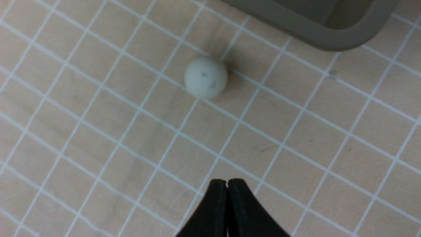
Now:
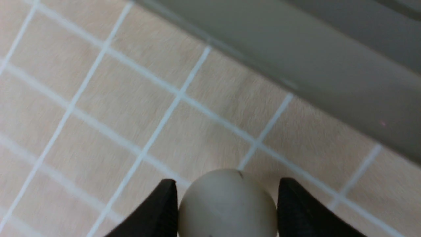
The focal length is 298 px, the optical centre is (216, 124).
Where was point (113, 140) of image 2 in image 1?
[143, 68]
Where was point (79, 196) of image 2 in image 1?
[125, 99]
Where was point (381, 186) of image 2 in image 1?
[277, 77]
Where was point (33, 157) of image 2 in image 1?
[99, 81]
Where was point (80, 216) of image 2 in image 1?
[126, 110]
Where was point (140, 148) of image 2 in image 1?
[158, 71]
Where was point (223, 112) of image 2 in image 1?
[199, 48]
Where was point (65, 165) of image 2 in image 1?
[117, 83]
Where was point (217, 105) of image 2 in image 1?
[196, 45]
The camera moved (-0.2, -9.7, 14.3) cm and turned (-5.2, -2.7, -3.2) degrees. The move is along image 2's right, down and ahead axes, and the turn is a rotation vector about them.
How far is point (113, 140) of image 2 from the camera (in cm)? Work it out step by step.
Match in image 1: (143, 68)
Lens distortion: small
Corrected for the turn = (143, 68) rotated by (5.2, 2.7, 3.2) degrees = (160, 36)
Shift in y = 36 - 140 = -104 px
Pixels from centre = 36 - 124 = -88 px
Depth = (focal length · move down - pixels from centre · move ahead) / shift = (298 · (-9.7) - (-88) · 14.3) / (-104) = (-2890.6 - (-1258.4)) / (-104) = -1632.2 / (-104) = 15.7 cm
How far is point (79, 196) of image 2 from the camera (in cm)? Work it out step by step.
Match in image 1: (125, 99)
Lens distortion: small
Corrected for the turn = (125, 99) rotated by (5.2, 2.7, 3.2) degrees = (141, 67)
Shift in y = 67 - 196 = -129 px
Pixels from centre = 67 - 124 = -57 px
Depth = (focal length · move down - pixels from centre · move ahead) / shift = (298 · (-9.7) - (-57) · 14.3) / (-129) = (-2890.6 - (-815.1)) / (-129) = -2075.5 / (-129) = 16.1 cm
